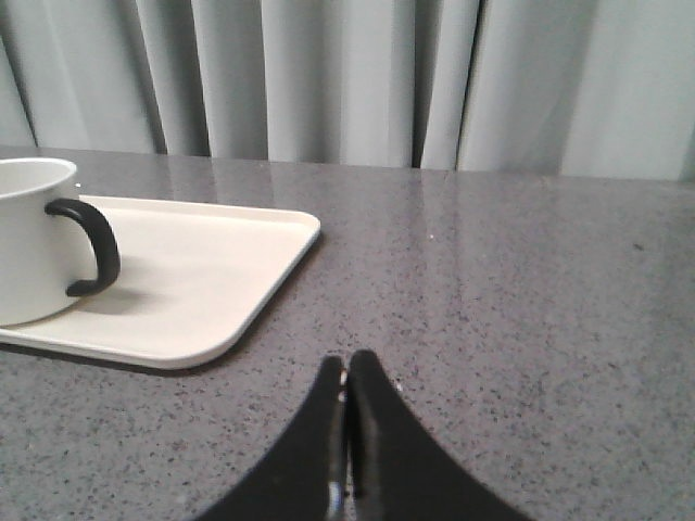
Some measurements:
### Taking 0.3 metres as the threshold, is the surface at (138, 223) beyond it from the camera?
yes

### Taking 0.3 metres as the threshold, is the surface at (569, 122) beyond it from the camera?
yes

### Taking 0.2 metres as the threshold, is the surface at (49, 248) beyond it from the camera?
yes

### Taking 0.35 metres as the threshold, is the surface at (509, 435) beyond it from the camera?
no

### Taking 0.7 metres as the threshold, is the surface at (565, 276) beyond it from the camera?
no

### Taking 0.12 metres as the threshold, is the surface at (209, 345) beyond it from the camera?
yes

